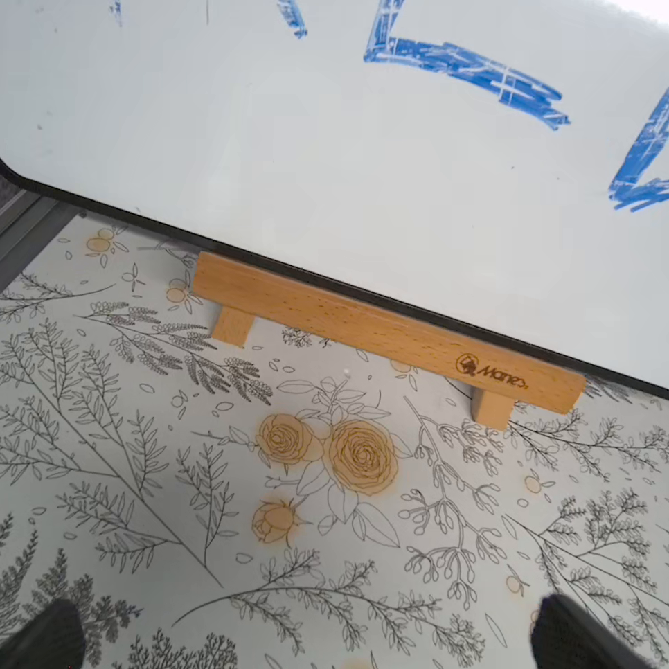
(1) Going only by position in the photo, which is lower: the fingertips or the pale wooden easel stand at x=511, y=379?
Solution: the fingertips
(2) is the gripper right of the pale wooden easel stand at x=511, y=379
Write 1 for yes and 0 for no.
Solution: 0
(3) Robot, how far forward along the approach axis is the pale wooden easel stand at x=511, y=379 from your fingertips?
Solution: 13 centimetres
